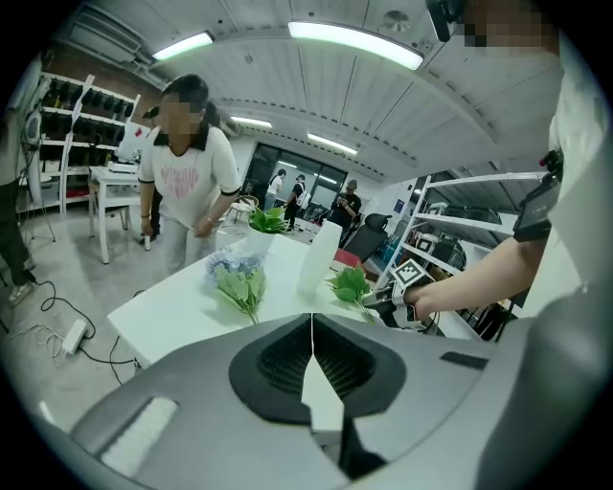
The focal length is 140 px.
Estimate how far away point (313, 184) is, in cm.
464.9
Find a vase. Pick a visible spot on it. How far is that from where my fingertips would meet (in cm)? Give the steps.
Where the fingertips would meet: pixel (318, 309), depth ≈ 11.0 cm
Vase: pixel (321, 254), depth ≈ 36.7 cm
Forward = object depth − fingertip depth = 36.7 − 11.0 = 25.7 cm
Right of the fingertips ≈ 2.4 cm
Down from the fingertips ≈ -2.6 cm
Total distance = √(forward² + right² + down²) = √(25.7² + 2.4² + (-2.6)²) = 25.9 cm
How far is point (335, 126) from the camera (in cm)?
259.8
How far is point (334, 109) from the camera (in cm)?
216.6
